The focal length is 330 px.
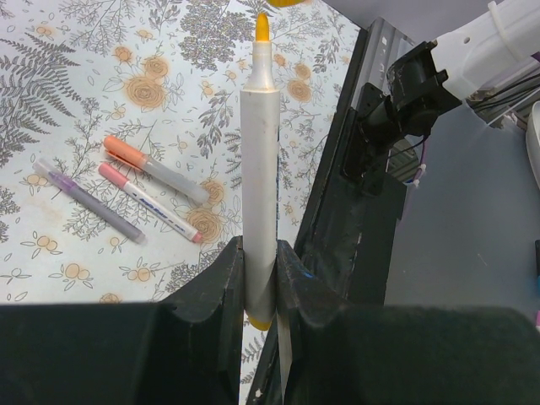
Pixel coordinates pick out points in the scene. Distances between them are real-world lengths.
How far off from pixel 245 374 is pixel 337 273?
0.159 metres

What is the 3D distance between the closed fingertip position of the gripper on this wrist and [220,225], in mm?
220

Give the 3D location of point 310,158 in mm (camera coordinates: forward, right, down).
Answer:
(450, 63, -64)

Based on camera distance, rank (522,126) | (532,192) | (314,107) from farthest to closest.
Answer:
(522,126)
(532,192)
(314,107)

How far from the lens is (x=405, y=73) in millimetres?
399

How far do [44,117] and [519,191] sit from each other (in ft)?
2.583

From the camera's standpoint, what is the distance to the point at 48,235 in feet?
0.965

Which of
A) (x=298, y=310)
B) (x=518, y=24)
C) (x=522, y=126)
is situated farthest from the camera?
(x=522, y=126)

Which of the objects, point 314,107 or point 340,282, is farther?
point 314,107

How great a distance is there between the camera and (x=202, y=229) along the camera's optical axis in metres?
0.354

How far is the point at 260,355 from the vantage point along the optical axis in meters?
0.333

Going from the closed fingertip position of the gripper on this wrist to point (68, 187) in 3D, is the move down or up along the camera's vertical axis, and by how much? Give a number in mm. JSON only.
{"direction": "up", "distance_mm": 35}

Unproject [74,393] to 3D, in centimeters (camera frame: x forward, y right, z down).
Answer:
(2.9, -1.7, 1.7)

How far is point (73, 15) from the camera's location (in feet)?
1.246

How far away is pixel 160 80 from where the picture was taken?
0.397m

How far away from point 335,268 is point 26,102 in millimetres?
379

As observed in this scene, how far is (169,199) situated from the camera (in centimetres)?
35.1

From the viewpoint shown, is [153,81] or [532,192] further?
[532,192]

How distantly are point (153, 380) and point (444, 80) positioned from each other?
0.422m

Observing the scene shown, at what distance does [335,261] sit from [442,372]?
0.390 metres

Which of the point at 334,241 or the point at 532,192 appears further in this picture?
the point at 532,192

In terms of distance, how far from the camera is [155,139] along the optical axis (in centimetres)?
36.8

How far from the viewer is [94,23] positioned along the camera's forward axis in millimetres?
387

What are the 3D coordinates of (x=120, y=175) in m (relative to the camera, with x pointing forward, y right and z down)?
(0.329, -0.143, -0.030)

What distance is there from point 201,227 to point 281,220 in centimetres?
9.8

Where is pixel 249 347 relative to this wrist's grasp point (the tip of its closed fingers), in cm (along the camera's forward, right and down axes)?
(18.2, -1.3, 12.4)

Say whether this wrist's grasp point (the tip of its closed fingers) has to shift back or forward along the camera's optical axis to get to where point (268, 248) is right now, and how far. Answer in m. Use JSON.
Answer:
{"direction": "back", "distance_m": 0.031}
